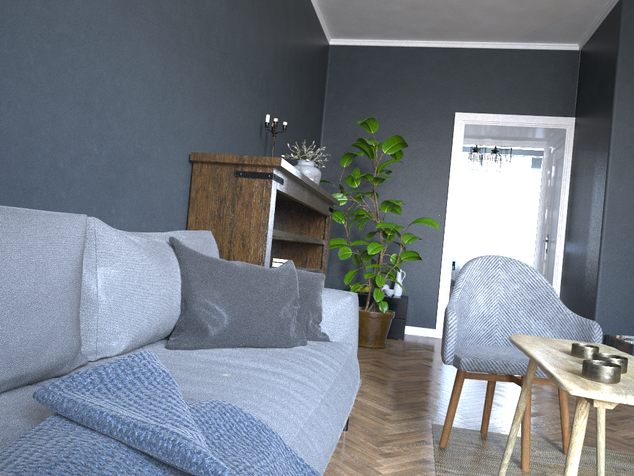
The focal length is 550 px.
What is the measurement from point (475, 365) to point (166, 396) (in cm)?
145

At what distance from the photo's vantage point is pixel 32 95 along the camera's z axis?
1.58 metres

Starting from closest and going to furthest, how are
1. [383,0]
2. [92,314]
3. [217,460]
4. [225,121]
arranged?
[217,460], [92,314], [225,121], [383,0]

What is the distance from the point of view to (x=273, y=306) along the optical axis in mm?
1817

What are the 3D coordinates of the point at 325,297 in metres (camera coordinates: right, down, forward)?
(0.04, 0.21, 2.26)

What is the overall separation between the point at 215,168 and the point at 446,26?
3570 mm

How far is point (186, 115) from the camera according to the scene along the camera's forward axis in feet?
8.49

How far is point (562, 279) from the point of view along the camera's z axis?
526cm

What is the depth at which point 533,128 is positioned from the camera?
5.71 metres

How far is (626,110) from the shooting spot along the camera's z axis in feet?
13.9

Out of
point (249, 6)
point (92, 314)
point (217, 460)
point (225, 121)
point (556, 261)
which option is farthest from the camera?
point (556, 261)

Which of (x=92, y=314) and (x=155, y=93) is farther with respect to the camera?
(x=155, y=93)

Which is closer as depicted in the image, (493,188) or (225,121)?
(225,121)

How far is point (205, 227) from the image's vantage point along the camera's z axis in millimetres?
2644

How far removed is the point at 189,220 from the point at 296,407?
1557mm

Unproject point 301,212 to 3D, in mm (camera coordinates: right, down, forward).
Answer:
(-122, -272, 4412)

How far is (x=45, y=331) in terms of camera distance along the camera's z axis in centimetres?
111

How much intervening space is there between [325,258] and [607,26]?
3.06 metres

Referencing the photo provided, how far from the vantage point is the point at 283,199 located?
4.31 metres

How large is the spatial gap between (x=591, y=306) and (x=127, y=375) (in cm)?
421

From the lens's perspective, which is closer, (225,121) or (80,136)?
(80,136)

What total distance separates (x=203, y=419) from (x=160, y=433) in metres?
0.22

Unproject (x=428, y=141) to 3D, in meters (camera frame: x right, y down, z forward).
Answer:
(1.14, -1.08, 5.62)
